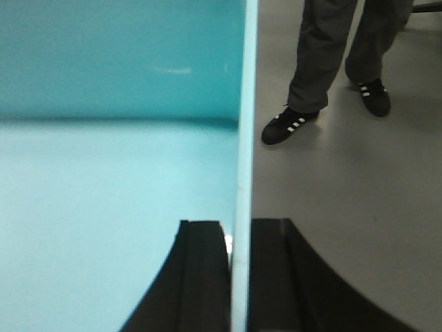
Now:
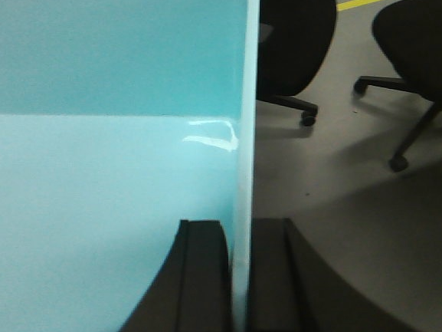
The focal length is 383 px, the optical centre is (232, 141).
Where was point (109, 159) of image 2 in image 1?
[101, 157]
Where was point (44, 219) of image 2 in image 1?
[34, 218]
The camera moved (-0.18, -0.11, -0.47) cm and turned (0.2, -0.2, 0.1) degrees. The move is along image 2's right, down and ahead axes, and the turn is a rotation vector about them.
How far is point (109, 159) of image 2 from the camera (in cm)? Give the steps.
In image 1: (101, 157)
Lens distortion: small
Corrected for the turn = (101, 157) rotated by (-0.2, 0.2, -0.1) degrees = (103, 159)
Disparity in x = 103 − 109 = -6 px, too small to triangulate
Estimated depth ≈ 24.1 cm
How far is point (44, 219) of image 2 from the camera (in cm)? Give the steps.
In image 1: (34, 218)
Lens distortion: small
Corrected for the turn = (34, 218) rotated by (-0.2, 0.2, -0.1) degrees = (36, 220)
Disparity in x = 36 − 44 = -8 px, too small to triangulate
Estimated depth ≈ 22.9 cm
